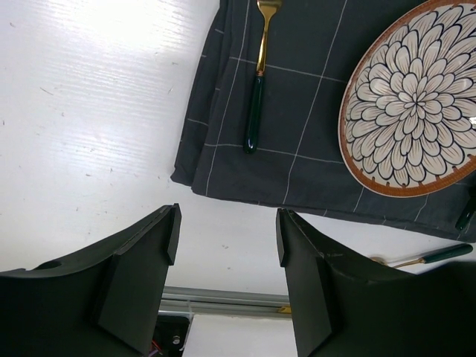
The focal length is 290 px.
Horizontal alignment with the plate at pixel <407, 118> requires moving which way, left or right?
right
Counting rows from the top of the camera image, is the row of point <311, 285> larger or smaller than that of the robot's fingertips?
larger
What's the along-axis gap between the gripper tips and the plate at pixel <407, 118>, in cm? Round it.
around 18 cm
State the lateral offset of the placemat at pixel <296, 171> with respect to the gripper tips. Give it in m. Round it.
right by 0.07 m
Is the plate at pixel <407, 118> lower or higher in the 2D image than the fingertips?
higher
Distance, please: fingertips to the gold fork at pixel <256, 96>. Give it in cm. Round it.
around 18 cm
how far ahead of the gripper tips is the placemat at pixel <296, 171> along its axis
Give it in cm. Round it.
around 15 cm
